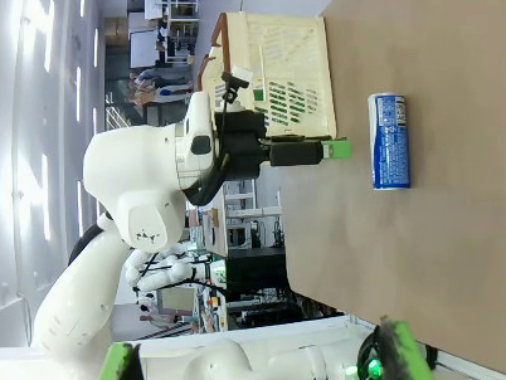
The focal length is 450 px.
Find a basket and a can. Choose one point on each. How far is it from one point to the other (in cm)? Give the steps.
Basket: pixel (281, 48), depth ≈ 80.4 cm
Can: pixel (387, 106), depth ≈ 59.1 cm
Difference across the image ≈ 21.1 cm
Depth difference = 80.4 - 59.1 = 21.3 cm
Straight-line distance = √(difference across the image² + depth difference²) = √(21.1² + 21.3²) = 30.0 cm
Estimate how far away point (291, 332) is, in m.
1.894
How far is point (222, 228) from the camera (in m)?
2.893
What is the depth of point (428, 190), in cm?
57.6
